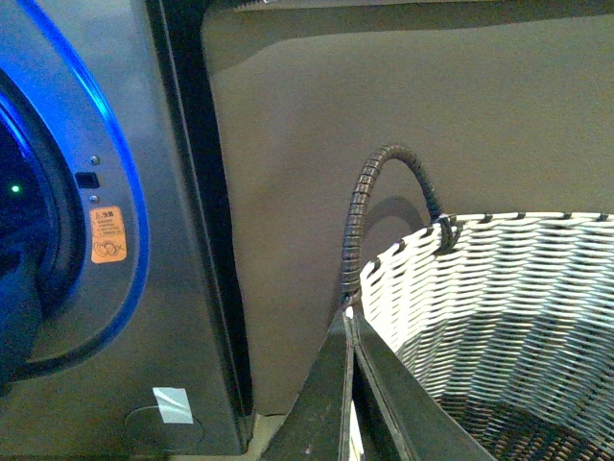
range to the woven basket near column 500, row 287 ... 38.9 centimeters
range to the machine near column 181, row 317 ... 41.5 centimeters
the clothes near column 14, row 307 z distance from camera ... 37.2 centimeters
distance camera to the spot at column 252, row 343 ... 46.7 centimeters
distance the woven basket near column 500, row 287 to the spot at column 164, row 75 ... 37.0 centimeters
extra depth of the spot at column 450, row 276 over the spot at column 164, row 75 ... 6.5 centimeters
